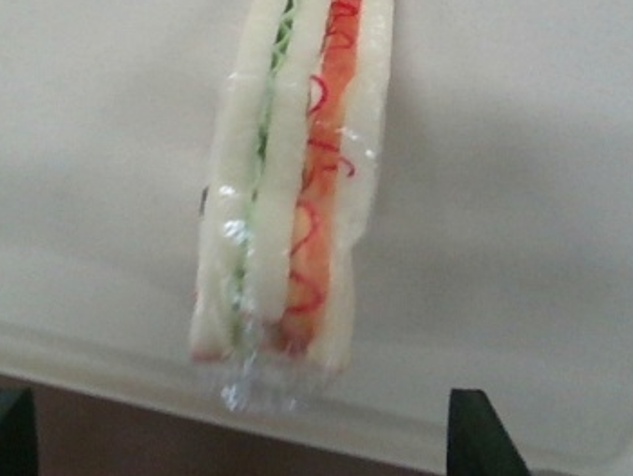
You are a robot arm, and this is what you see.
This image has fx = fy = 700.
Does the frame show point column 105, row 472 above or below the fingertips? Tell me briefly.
Point column 105, row 472 appears below the fingertips in the frame.
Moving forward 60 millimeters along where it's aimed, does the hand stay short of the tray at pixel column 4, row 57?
Yes
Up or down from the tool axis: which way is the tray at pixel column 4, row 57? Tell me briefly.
It's up in the gripper's frame.
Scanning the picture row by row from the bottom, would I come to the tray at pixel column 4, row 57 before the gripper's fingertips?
No.
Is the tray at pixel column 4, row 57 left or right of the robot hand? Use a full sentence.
To reach the tray at pixel column 4, row 57, the hand has to go left.
